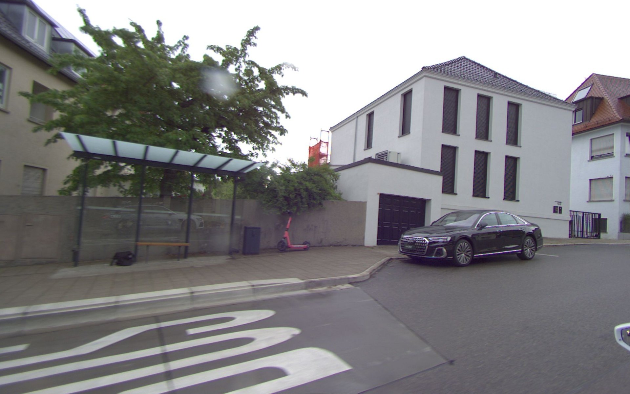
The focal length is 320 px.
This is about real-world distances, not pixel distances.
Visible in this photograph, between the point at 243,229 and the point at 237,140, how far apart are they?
3.72m

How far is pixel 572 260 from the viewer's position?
9136 millimetres

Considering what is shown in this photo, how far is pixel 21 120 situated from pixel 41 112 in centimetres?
165

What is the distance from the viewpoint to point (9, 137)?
1103 cm

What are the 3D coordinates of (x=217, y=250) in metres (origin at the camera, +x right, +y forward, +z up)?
(-2.98, 9.60, -1.45)

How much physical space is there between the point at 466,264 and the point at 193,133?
340 inches

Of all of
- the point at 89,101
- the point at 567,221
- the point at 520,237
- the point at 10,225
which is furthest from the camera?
the point at 567,221

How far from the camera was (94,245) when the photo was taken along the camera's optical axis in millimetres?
8187

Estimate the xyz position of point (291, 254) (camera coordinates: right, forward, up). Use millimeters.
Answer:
(-734, 9228, -1508)

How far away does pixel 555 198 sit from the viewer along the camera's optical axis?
18.8 metres

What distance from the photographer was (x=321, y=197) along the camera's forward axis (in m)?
11.5

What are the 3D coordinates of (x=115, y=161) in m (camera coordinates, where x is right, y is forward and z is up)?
(-5.59, 8.93, 1.00)

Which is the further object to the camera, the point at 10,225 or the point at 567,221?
the point at 567,221

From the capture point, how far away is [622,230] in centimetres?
2195

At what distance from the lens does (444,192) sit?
16.1m

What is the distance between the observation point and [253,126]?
1306cm

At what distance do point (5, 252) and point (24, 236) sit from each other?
49cm

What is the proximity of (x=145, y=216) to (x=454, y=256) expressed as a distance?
8.41m

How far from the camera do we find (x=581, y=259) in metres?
9.43

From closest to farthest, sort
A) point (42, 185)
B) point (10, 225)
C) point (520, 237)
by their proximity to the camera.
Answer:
point (10, 225) → point (520, 237) → point (42, 185)

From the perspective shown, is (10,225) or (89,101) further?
(89,101)

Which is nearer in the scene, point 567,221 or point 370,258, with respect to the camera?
point 370,258

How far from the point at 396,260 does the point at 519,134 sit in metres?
13.6
